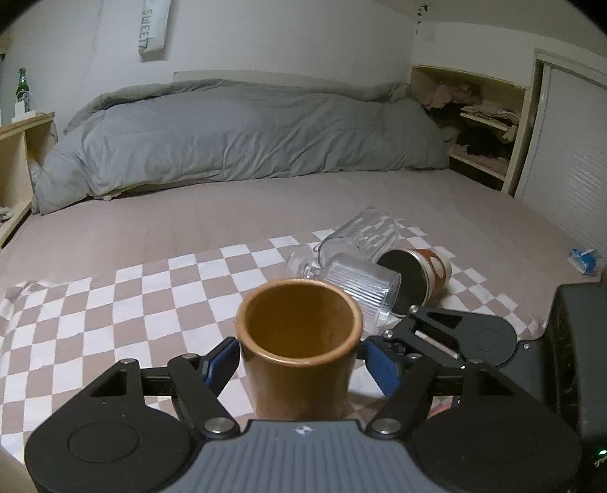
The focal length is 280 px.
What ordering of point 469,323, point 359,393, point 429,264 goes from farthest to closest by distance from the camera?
point 429,264
point 359,393
point 469,323

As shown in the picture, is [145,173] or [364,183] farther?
[364,183]

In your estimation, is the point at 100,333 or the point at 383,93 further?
the point at 383,93

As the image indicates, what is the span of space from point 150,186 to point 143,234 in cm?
31.2

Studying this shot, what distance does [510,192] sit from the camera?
114.2cm

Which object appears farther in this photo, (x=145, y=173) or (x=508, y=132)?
(x=508, y=132)

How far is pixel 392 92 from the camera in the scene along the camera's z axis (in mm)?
1384

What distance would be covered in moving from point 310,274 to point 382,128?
3.947 ft

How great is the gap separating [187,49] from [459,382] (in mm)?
1397

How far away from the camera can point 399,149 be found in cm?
120.6

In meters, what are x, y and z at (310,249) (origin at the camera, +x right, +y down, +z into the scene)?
(0.011, -0.034, 0.366)

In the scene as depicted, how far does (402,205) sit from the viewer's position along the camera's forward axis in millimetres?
871

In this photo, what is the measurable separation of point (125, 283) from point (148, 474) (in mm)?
356

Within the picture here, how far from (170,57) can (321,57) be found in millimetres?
756

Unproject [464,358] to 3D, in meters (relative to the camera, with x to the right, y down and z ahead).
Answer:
(0.103, 0.053, 0.154)

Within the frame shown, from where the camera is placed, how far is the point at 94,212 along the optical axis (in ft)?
2.103

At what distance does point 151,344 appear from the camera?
0.861 feet

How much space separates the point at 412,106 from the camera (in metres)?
1.361

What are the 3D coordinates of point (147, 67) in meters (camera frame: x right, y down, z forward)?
(-0.661, -0.889, 0.823)

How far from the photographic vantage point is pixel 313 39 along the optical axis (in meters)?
1.067

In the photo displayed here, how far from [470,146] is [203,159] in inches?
59.41

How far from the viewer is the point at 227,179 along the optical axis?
0.925 metres

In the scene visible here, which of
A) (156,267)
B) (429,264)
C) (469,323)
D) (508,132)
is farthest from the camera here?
(508,132)
